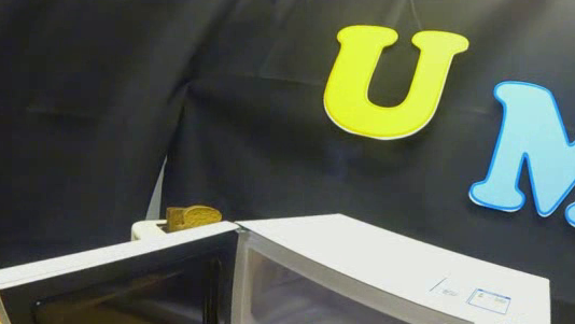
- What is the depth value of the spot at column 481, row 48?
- 65.5 cm.
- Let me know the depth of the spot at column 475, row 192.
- 60.9 cm.
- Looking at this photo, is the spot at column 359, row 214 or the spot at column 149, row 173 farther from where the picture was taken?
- The spot at column 149, row 173.
